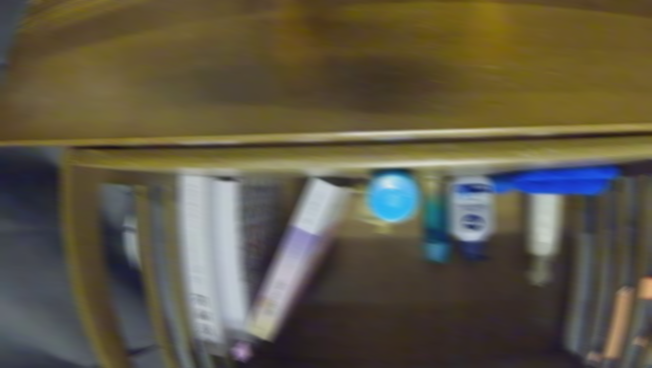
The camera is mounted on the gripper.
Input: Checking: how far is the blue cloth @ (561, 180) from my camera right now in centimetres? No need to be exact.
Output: 36
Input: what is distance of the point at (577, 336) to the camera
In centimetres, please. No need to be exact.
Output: 43
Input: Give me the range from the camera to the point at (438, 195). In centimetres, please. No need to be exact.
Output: 51
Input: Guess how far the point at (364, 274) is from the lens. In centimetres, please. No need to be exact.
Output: 55
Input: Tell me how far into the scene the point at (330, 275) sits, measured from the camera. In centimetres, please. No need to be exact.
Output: 56
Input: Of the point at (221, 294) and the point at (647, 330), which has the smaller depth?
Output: point at (647, 330)
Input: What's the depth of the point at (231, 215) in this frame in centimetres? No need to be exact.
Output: 42
